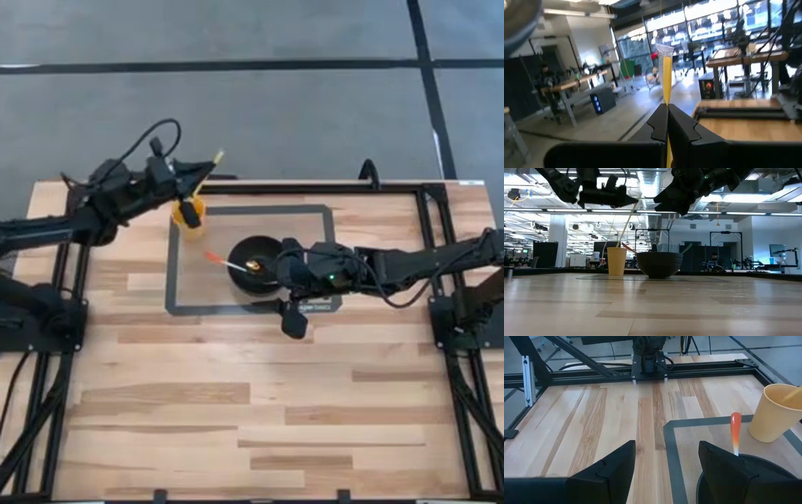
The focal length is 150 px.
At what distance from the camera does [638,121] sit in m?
2.709

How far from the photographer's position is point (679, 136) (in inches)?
2.90

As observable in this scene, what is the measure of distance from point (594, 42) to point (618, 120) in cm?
271.7

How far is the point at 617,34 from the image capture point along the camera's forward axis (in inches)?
202.85

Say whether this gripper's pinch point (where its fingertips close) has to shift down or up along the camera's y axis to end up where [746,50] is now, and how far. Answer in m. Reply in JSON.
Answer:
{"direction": "up", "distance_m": 0.424}

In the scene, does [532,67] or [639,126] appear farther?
[532,67]

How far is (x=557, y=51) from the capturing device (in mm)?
4015

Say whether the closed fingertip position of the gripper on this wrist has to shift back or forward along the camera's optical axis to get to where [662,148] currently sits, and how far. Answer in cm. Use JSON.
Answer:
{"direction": "back", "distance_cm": 7.4}

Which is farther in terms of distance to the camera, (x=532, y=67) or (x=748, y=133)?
(x=532, y=67)

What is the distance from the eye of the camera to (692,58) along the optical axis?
4.210m

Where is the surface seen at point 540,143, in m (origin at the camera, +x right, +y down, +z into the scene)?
(-2.077, 1.057, 2.718)

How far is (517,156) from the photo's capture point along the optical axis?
2.445m

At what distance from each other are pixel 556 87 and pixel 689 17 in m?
3.534

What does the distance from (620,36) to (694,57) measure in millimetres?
2627

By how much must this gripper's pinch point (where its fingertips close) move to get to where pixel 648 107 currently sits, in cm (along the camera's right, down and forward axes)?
(-11.7, 44.1, 310.7)

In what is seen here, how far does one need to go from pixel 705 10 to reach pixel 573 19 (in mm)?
3506

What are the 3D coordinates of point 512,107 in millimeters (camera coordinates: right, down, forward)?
(-3385, 516, 3561)

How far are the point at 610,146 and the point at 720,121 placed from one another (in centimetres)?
64.8

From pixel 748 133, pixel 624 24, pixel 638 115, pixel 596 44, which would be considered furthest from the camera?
pixel 624 24

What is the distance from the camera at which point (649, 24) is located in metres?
4.576

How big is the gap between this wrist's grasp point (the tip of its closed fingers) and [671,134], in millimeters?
24

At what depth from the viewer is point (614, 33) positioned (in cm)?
516.2

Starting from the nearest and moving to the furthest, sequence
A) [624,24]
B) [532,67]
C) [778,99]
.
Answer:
1. [778,99]
2. [532,67]
3. [624,24]

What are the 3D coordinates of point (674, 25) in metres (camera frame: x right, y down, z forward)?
(0.583, -1.693, 4.255)

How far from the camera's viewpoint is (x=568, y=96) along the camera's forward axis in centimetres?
314.6

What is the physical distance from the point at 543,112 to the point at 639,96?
8.865ft

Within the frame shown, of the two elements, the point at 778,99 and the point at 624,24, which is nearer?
the point at 778,99
